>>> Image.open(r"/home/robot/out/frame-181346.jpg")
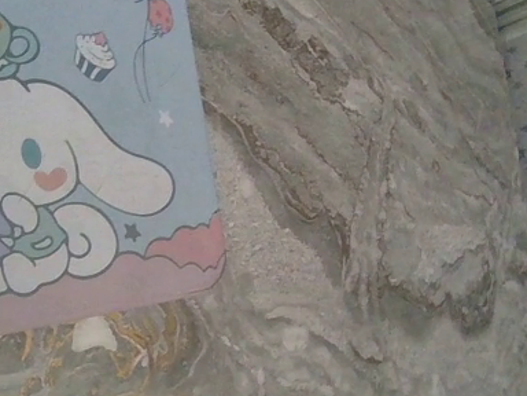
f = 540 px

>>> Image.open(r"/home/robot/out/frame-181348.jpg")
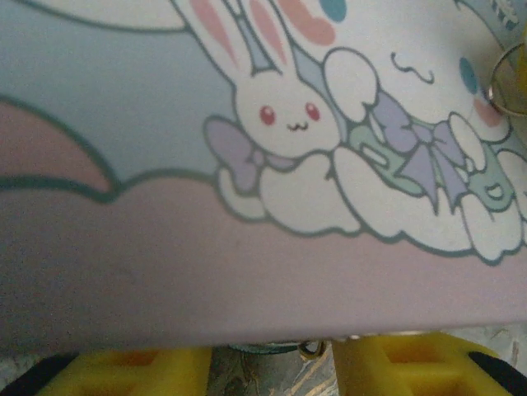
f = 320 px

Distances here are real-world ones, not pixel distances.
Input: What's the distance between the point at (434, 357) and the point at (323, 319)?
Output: approx. 1.2 inches
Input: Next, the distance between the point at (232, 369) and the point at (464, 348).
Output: approx. 2.6 inches
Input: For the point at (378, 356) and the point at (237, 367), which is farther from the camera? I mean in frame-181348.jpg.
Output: the point at (237, 367)
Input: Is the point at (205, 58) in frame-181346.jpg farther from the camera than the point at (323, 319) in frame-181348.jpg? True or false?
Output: true
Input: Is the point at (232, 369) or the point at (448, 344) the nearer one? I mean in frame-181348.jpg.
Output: the point at (448, 344)
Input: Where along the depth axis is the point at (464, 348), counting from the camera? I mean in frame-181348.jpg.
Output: approx. 2.5 inches
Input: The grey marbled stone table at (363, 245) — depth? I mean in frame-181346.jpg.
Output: approx. 15.4 inches
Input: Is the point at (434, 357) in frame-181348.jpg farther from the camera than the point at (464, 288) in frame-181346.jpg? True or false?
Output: false
